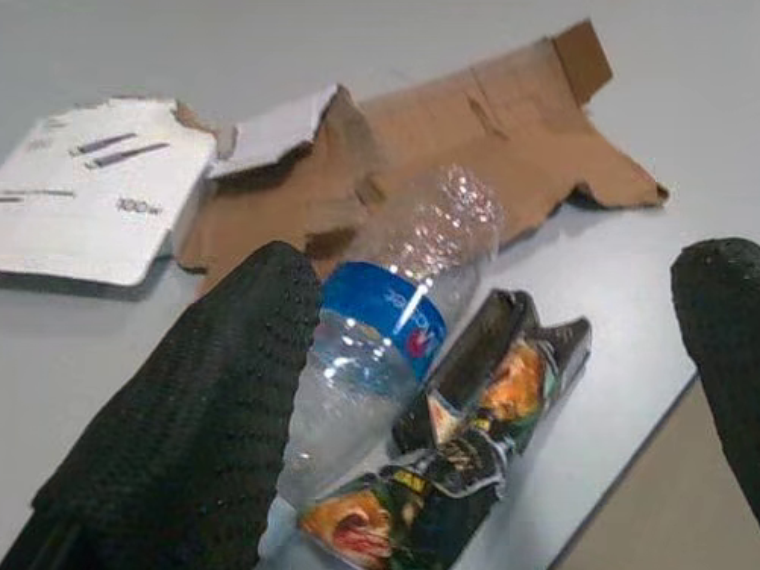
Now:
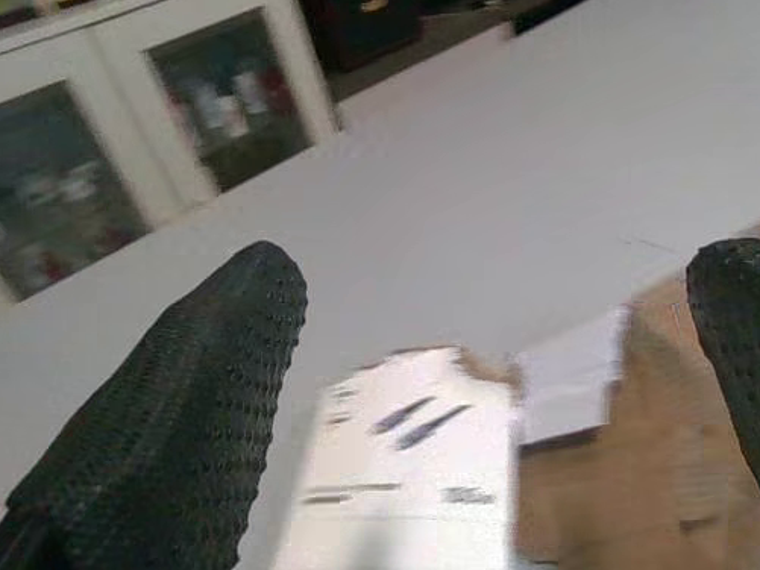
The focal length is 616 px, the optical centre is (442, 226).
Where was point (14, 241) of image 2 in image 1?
out of view
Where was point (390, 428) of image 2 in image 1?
[86, 152]
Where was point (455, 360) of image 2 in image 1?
[169, 110]
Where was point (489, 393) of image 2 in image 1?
[190, 138]
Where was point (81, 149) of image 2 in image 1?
out of view
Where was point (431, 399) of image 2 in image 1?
[134, 136]
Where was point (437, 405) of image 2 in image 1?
[138, 141]
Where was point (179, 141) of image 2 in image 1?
out of view
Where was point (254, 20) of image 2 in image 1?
out of view
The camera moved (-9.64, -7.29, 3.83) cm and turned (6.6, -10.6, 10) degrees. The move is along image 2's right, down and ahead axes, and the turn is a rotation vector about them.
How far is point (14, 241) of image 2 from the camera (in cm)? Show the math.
Same point in image 1: out of view, so can't triangulate
Depth by eye ≈ 94.5 cm
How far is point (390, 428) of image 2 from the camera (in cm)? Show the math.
Same point in image 1: (86, 152)
Lens distortion: small
Without the rotation = (86, 152) rotated by (-6.6, 10.6, -10) degrees = (224, 274)
Disparity in x = 224 − 390 = -166 px
Pixels from centre = 224 − 442 = -218 px
Depth = (focal length × move right − pixels from centre × move ahead) / disparity = (616 × (-9.64) − (-218) × 3.83) / (-166) = (-5938.24 − (-834.94)) / (-166) = -5103.3 / (-166) = 30.7 cm
